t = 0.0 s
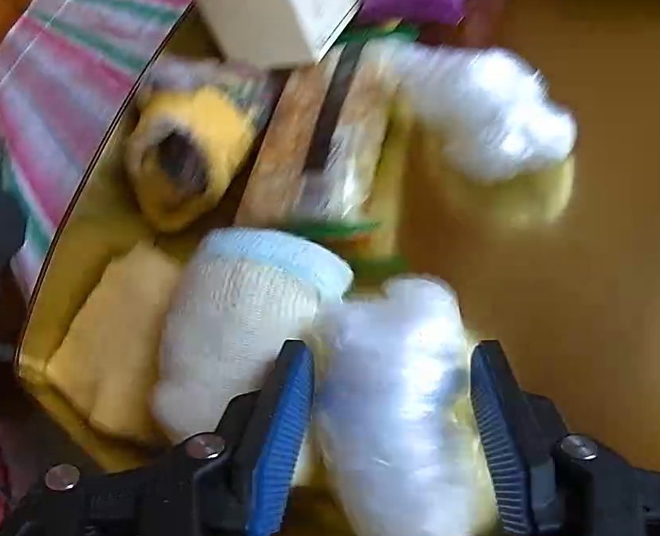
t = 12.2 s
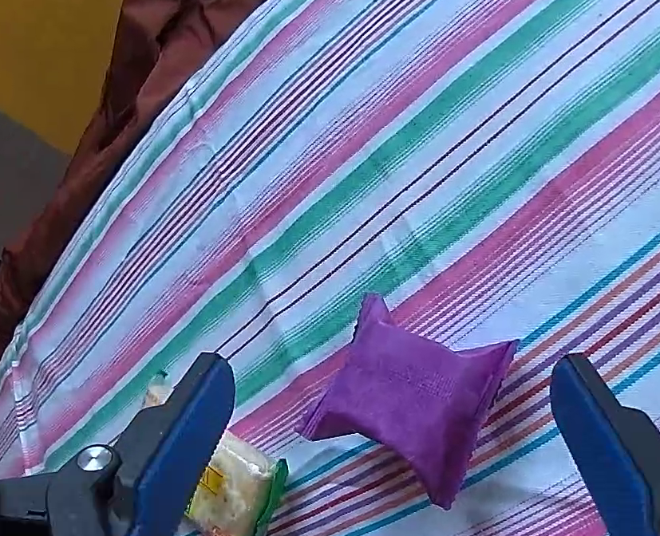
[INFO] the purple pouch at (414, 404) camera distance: 0.138 meters
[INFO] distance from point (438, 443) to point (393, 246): 0.082 meters
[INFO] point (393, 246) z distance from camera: 0.188 meters
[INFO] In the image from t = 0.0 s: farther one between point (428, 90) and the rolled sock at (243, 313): point (428, 90)
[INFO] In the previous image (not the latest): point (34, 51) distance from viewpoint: 0.453 meters
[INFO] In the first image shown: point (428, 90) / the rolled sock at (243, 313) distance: 0.095 meters
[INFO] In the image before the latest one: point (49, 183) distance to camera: 0.304 meters
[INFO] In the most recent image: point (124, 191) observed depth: 0.337 meters
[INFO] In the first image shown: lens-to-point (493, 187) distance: 0.164 meters
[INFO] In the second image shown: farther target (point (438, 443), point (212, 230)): point (212, 230)
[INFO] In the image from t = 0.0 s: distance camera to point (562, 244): 0.147 meters
